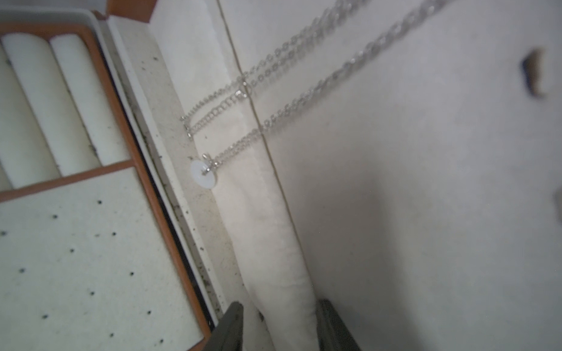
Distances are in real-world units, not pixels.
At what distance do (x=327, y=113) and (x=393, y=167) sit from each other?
0.027m

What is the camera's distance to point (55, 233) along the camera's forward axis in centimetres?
8.0

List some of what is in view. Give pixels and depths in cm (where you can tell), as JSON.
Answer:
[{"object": "jewelry chain", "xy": [306, 99]}, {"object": "small white disc", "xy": [204, 174], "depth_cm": 10.6}]

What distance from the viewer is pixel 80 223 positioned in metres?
0.085

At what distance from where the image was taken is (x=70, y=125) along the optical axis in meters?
0.089

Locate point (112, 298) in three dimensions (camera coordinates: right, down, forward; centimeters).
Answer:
(-7.5, 5.1, 8.6)

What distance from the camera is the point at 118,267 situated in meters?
0.089

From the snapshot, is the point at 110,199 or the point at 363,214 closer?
the point at 363,214

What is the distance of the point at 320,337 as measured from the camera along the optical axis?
3.34 inches

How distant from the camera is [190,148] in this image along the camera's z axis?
10.9cm

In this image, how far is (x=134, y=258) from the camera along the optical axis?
0.092 m

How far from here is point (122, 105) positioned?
0.100m

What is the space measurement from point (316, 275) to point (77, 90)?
0.131m

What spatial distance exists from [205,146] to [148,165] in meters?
0.028

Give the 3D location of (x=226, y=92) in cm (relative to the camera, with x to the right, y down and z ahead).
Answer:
(-2.3, -3.3, 8.9)

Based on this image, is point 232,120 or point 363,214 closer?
point 363,214
